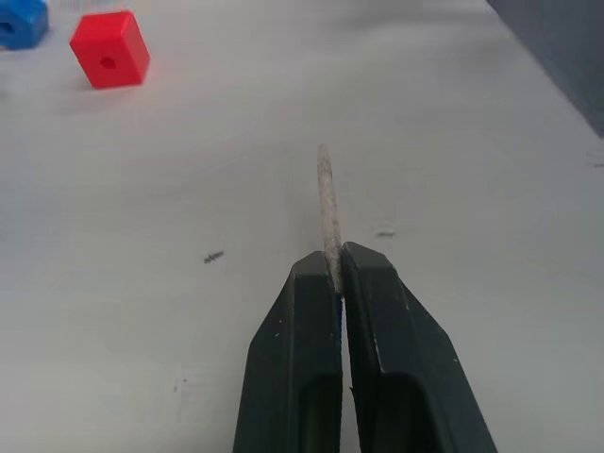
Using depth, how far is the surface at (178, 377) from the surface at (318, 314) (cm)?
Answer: 6.7 centimetres or so.
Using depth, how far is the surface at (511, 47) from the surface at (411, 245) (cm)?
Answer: 15.5 centimetres or so.
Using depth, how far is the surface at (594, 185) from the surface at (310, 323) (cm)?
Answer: 14.2 centimetres or so.
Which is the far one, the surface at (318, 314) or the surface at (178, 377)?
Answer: That would be the surface at (178, 377).
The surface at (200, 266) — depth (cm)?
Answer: Around 13.6 centimetres.
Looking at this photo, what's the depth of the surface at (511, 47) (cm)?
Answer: Roughly 20.9 centimetres from the viewpoint.
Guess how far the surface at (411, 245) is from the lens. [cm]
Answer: The depth is 13.3 centimetres.
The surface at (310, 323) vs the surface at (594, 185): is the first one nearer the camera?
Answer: yep
